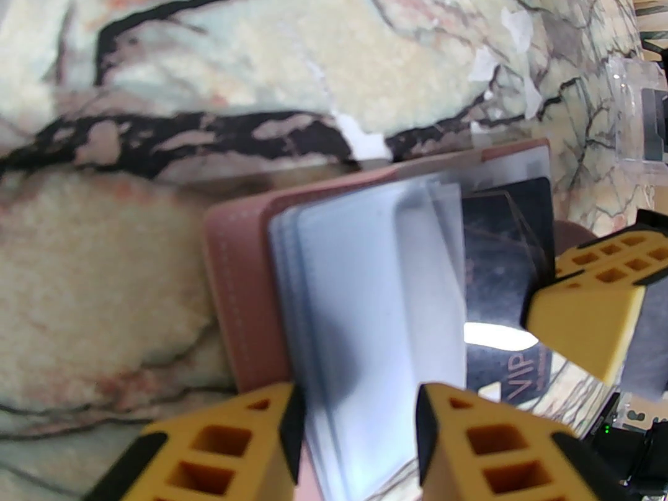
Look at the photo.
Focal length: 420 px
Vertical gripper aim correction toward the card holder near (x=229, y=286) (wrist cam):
up
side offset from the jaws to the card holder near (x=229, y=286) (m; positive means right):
-0.023
